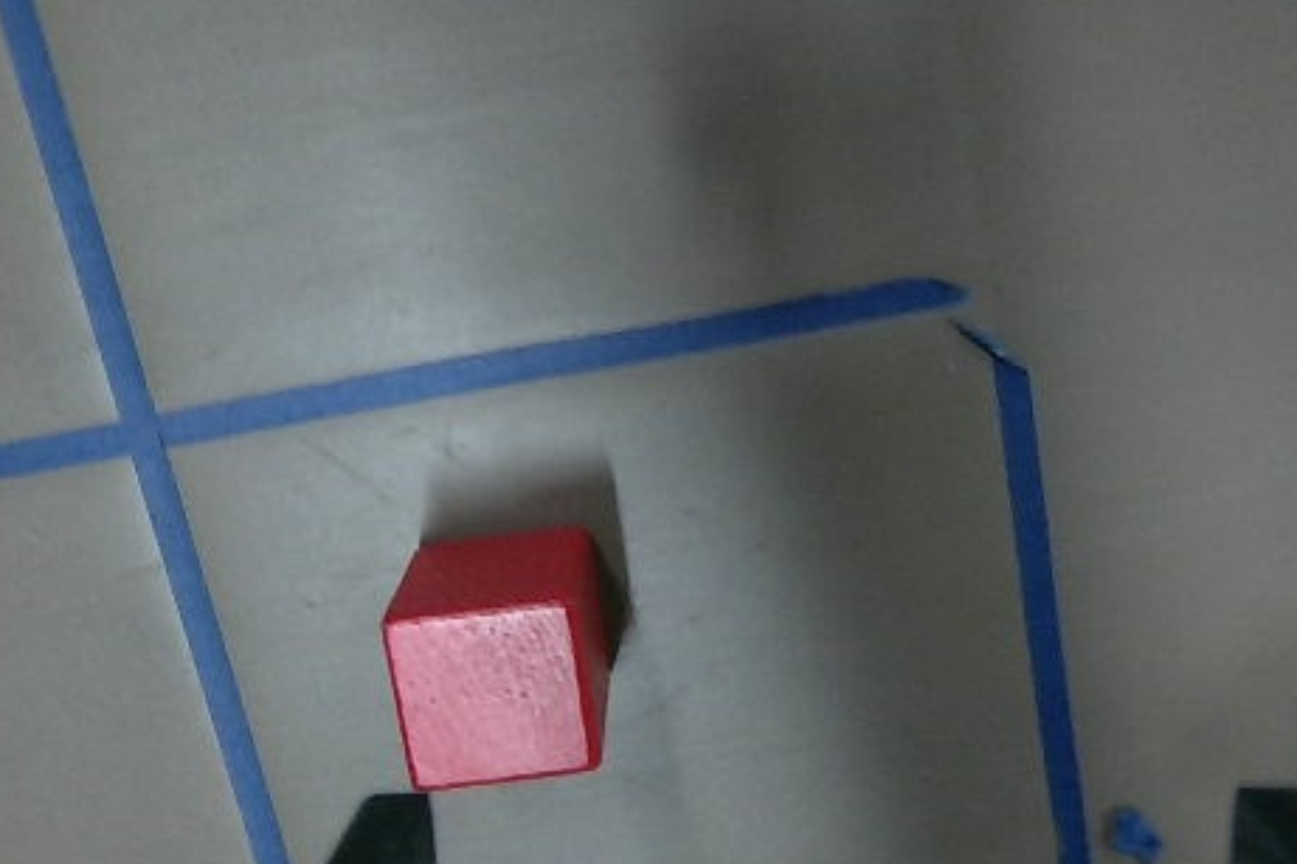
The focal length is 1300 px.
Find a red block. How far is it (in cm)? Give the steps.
Location: (493, 623)
Opposite edges: (484, 539), (512, 777)
Apparent size = sqrt((512 - 484)^2 + (777 - 539)^2) = 240 px
Actual size ≈ 6.4 cm
Depth = focal length * actual size / apparent size = 1300 * 6.4 / 240 = 34.7 cm
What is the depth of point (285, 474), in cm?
36.2
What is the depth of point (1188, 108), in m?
0.35
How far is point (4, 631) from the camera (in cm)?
36.9
